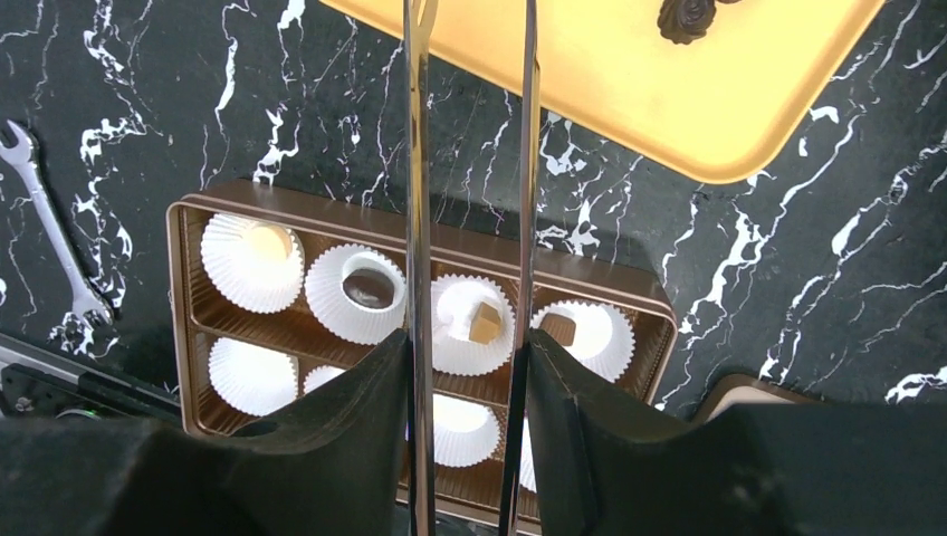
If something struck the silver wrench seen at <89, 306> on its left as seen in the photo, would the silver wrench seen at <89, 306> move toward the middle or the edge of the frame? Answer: the middle
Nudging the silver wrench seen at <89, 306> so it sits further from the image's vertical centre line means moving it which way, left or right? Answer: left
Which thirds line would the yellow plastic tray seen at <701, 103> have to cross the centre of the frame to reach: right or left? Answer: left
